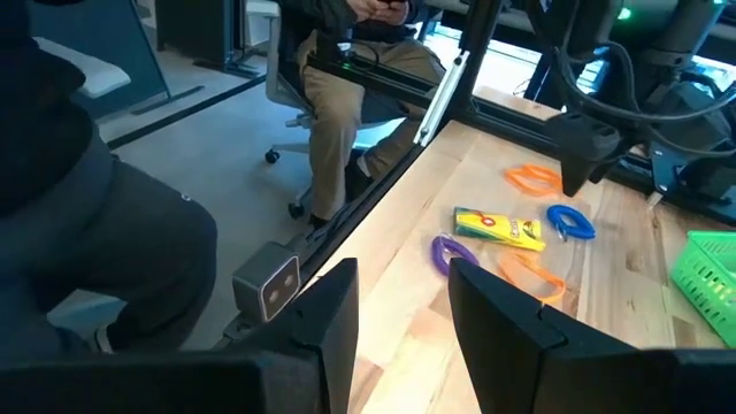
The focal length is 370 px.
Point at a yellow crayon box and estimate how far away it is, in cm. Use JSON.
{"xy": [495, 228], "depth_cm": 39.7}
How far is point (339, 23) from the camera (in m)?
0.614
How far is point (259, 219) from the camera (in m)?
1.503
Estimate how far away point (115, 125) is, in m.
1.807
